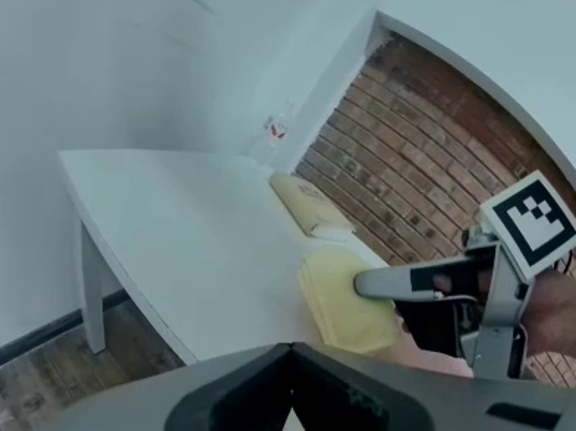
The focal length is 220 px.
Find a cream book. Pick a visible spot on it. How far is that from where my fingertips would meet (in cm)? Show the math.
Where the fingertips would meet: at (304, 340), depth ≈ 11.0 cm
Cream book: at (311, 208), depth ≈ 51.3 cm
Ahead = object depth - fingertip depth = 51.3 - 11.0 = 40.3 cm
Right of the fingertips ≈ 4.5 cm
Down from the fingertips ≈ -12.2 cm
Distance = √(ahead² + right² + down²) = √(40.3² + 4.5² + (-12.2)²) = 42.3 cm
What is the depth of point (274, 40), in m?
0.521
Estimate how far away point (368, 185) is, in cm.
82.7
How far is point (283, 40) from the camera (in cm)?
54.2
